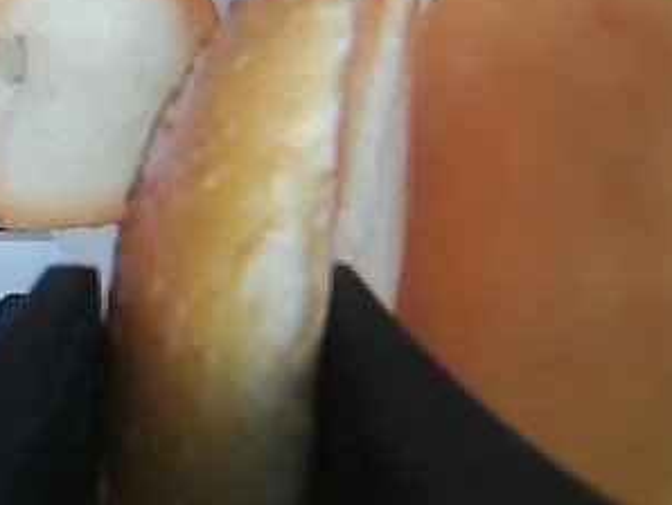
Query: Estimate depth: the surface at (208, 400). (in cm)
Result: Maybe 10.9 centimetres.
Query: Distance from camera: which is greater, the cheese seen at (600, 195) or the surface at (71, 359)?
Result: Farther: the cheese seen at (600, 195)
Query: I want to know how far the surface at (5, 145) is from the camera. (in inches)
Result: It's roughly 12.1 inches from the lens.
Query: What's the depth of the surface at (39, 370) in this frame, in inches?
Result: Maybe 3.6 inches.
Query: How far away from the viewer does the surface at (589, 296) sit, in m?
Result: It's roughly 0.160 metres from the lens.
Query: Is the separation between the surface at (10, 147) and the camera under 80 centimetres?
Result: yes
